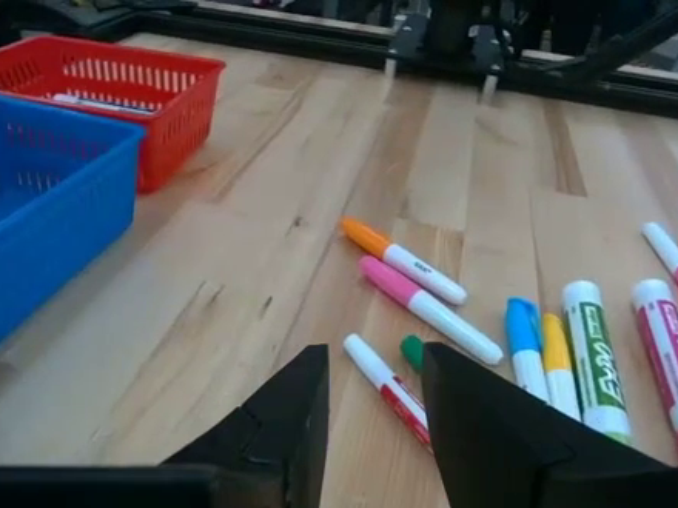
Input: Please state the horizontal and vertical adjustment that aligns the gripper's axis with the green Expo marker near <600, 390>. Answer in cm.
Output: It's 9.9 cm right and 5.6 cm down in the gripper's frame.
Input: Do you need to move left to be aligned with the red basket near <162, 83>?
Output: yes
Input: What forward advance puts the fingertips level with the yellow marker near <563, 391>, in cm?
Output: It's 8.5 cm.
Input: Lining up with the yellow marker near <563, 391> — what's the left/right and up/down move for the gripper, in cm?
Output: Approximately 8.6 cm right and 6.0 cm down.
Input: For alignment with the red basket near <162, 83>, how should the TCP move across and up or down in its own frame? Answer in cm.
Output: The sideways and vertical offset from the gripper's axis to the red basket near <162, 83> is 14.0 cm left and 6.8 cm up.
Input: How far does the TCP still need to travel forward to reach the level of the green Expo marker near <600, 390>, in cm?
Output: The green Expo marker near <600, 390>: 8.0 cm.
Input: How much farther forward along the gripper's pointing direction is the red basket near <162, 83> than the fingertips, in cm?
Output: Looks like 30.4 cm.
